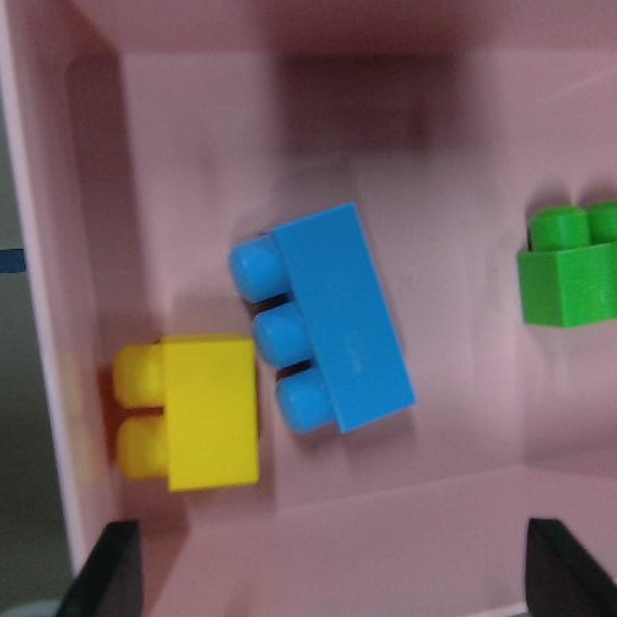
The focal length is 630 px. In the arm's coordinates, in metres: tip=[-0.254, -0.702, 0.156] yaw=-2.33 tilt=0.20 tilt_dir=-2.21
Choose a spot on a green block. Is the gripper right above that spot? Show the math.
Green block: at (578, 281)
Where the gripper would land: (256, 397)
Gap right in the image ≈ 0.152 m
Gap up in the image ≈ 0.053 m
Image right, in the arm's axes = (cos(yaw), sin(yaw)) = (cos(-2.33), sin(-2.33)) = (-0.688, -0.725)
Image up, in the arm's axes = (-sin(yaw), cos(yaw)) = (0.725, -0.688)
Move = gap right * image right + gap up * image up = 0.152 * (-0.688, -0.725) + 0.053 * (0.725, -0.688) = (-0.066, -0.147) m
Goal = tip + move = (-0.254, -0.702) + (-0.066, -0.147) = (-0.320, -0.849) m
Distance to move = sqrt((-0.066)^2 + (-0.147)^2) = 0.161 m
Lined up (within 0.02 m)? 0.161 >= 0.02, so no
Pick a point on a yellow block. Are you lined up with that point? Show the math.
Yellow block: at (207, 373)
Where the gripper would land: (256, 397)
Gap right in the image ≈ -0.025 m
Gap up in the image ≈ 0.019 m
Image right, in the arm's axes = (cos(yaw), sin(yaw)) = (cos(-2.33), sin(-2.33)) = (-0.688, -0.725)
Image up, in the arm's axes = (-sin(yaw), cos(yaw)) = (0.725, -0.688)
Move = gap right * image right + gap up * image up = -0.025 * (-0.688, -0.725) + 0.019 * (0.725, -0.688) = (0.031, 0.005) m
Goal = tip + move = (-0.254, -0.702) + (0.031, 0.005) = (-0.223, -0.697) m
Distance to move = sqrt(0.031^2 + 0.005^2) = 0.031 m
Lined up (within 0.02 m)? 0.031 >= 0.02, so no
